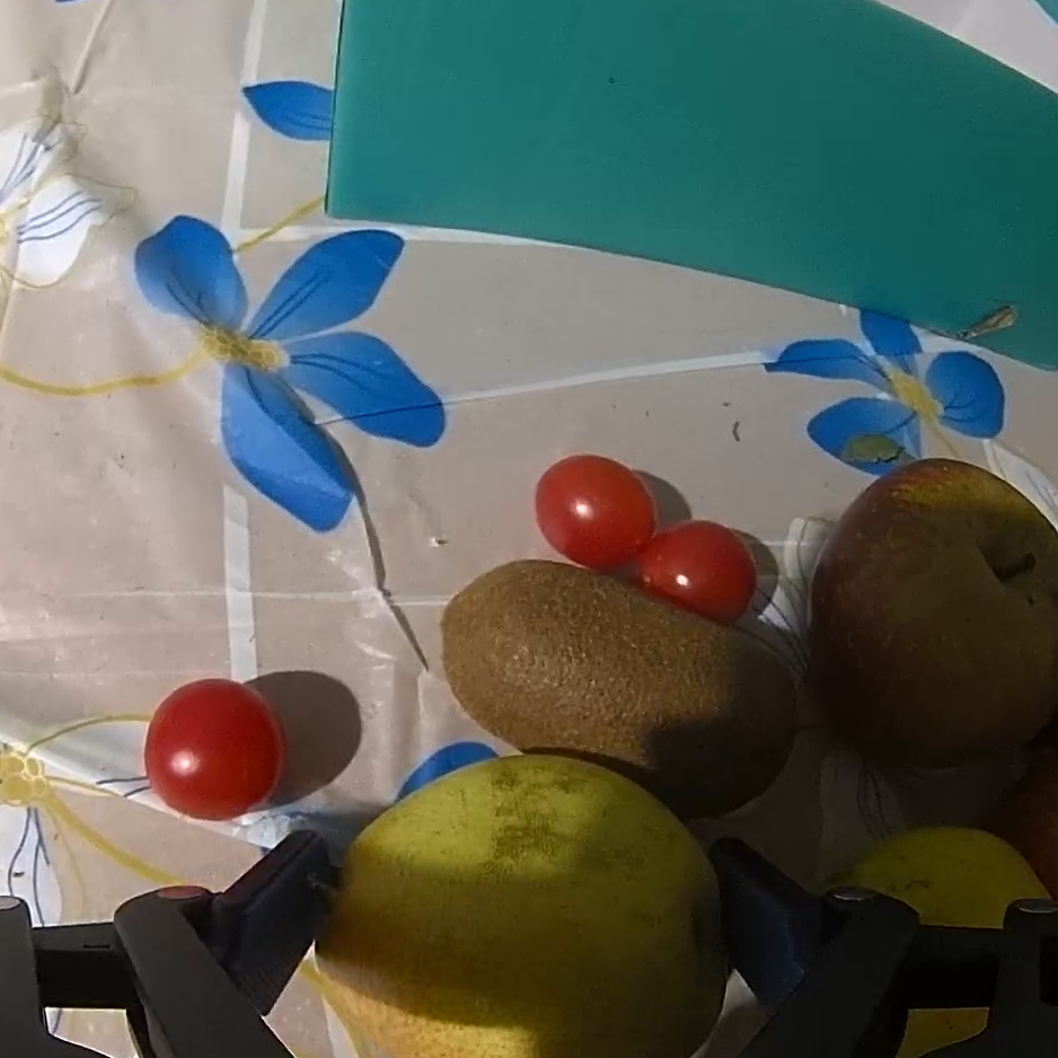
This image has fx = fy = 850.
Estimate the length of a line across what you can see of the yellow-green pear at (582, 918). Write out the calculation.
Physical size ~ 5.8 cm
Edge pixels: (328, 918), (721, 918)
Size in the image = 721 - 328 = 393 px
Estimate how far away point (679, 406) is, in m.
0.223
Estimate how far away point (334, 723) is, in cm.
17.4
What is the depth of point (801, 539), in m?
0.217
